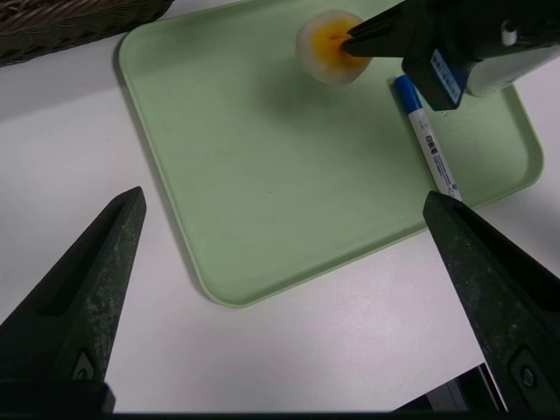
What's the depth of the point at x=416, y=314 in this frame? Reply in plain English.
0.366 metres or so.
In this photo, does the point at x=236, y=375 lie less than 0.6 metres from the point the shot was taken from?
Yes.
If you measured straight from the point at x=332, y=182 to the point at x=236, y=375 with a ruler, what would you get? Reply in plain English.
Just about 0.195 metres.
